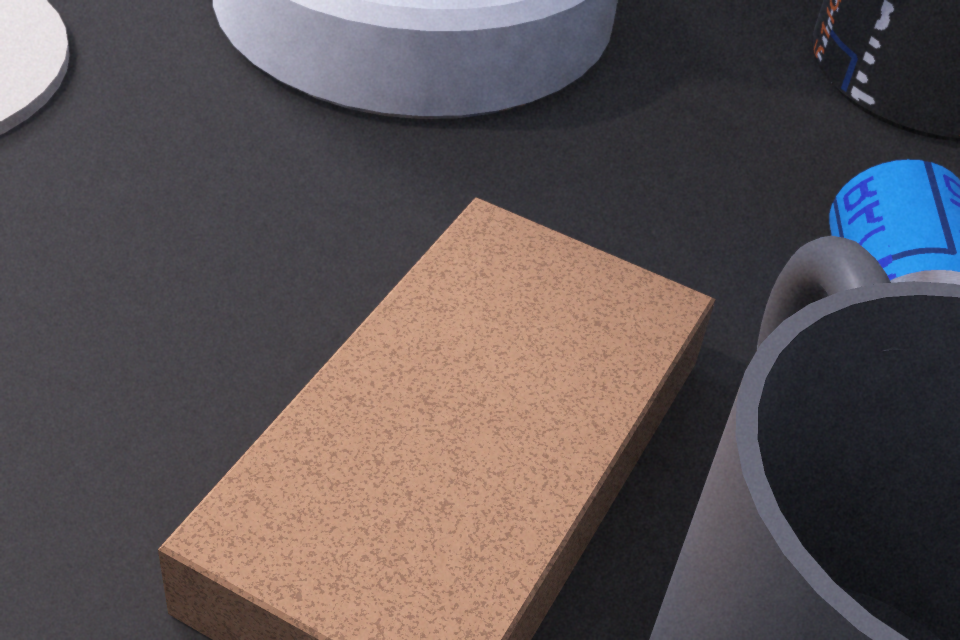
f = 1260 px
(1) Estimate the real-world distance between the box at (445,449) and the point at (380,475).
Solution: ~1.4 cm.
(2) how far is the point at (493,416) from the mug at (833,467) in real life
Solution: ~6.5 cm.
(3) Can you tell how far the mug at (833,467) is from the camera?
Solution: ~22.3 cm.
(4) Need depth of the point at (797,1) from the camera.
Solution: ~41.3 cm.
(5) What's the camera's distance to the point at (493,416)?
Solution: ~24.7 cm.
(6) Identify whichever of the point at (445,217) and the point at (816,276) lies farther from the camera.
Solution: The point at (445,217).
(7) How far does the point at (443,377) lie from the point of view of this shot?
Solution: ~25.3 cm.
